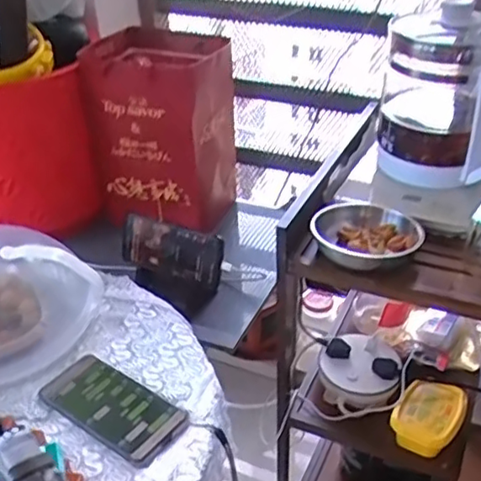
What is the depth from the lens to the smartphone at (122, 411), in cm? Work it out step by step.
Opposite edges: (62, 371), (166, 442)
Real span across the view ≈ 12.6 cm
Span in pixels = sqrt((166 - 62)^2 + (442 - 371)^2) = 126 px
Focal length ≈ 620 px
Depth = focal length * real span / span in pixels = 620 * 12.6 / 126 = 62.0 cm
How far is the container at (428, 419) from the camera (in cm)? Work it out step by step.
Opposite edges: (447, 383), (412, 453)
Real span across the view ≈ 9.9 cm
Span in pixels = sqrt((447 - 412)^2 + (453 - 383)^2) = 78 px
Depth = focal length * real span / span in pixels = 620 * 9.9 / 78 = 78.7 cm
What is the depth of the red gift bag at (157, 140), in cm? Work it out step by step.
Opposite edges: (164, 29), (164, 222)
Real span across the view ≈ 28.0 cm
Span in pixels = 222 - 29 = 193 px
Depth = focal length * real span / span in pixels = 620 * 28.0 / 193 = 89.9 cm
